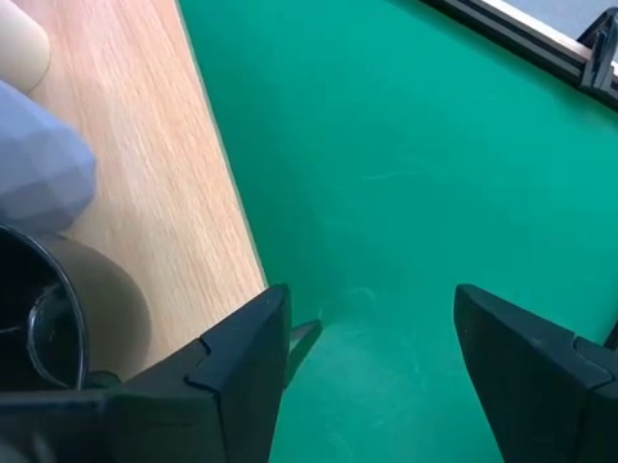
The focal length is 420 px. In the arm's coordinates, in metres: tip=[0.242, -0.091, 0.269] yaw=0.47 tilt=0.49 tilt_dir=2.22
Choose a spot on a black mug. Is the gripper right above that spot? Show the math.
Black mug: pixel (41, 315)
Where the gripper would land: (385, 290)
Gap right in the picture: about -0.198 m
Gap up in the picture: about -0.014 m
Picture right, in the arm's axes = (cos(yaw), sin(yaw)) = (cos(0.47), sin(0.47)) = (0.892, 0.453)
Picture up, in the arm's axes = (-sin(yaw), cos(yaw)) = (-0.453, 0.892)
Move = gap right * picture right + gap up * picture up = -0.198 * (0.892, 0.453) + (-0.014) * (-0.453, 0.892) = (-0.170, -0.102) m
Target = tip + move = (0.242, -0.091) + (-0.170, -0.102) = (0.072, -0.193) m
Distance to move = sqrt((-0.170)^2 + (-0.102)^2) = 0.198 m
Lined up (within 0.02 m)? 0.198 >= 0.02, so no
